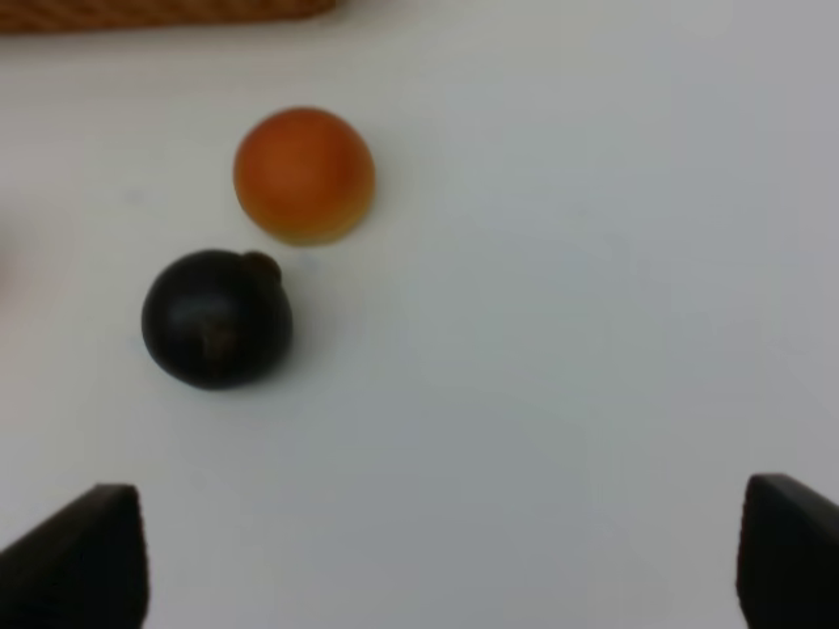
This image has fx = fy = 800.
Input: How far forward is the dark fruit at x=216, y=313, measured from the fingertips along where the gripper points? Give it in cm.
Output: 20.3
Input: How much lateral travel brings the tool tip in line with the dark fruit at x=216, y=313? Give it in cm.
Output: left by 8.0
